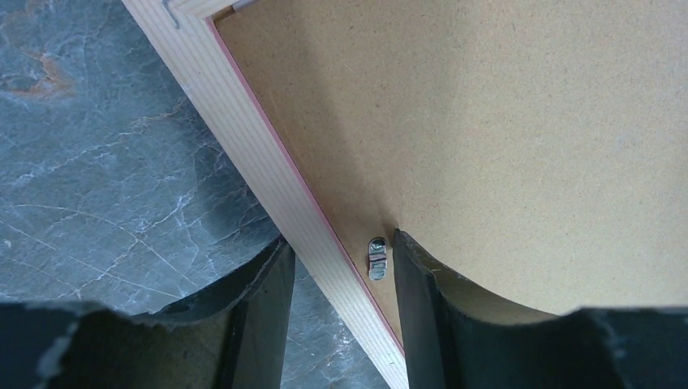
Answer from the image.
**Where does the small metal clip sit laterally compared with the fingertips in m? Digits only. Use signs: + is right.**
+0.015

**How far away from the viewer does the small metal clip sit in m? Digits only.**
0.161

